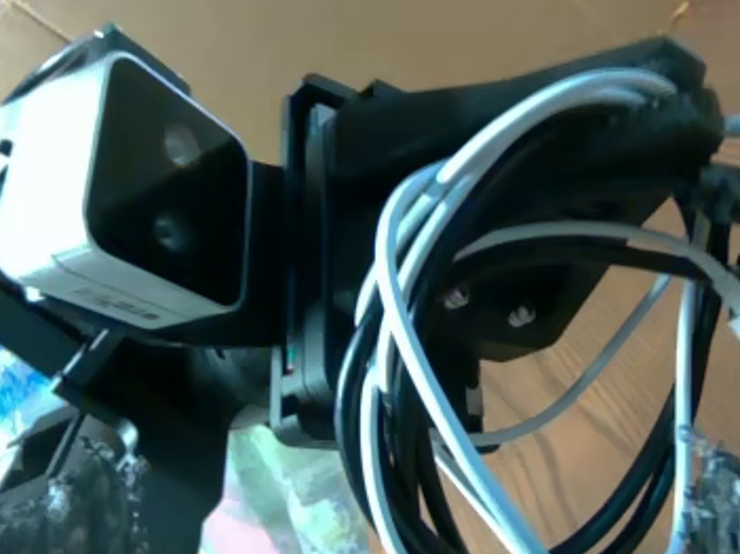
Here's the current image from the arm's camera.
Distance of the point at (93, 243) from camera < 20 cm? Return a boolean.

true

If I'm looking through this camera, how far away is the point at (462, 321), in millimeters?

161 mm

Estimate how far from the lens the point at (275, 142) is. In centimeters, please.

78.6 cm

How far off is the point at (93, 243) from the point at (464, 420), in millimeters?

101 mm

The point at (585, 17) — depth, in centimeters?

77.7 cm

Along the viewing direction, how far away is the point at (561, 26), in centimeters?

77.7 cm

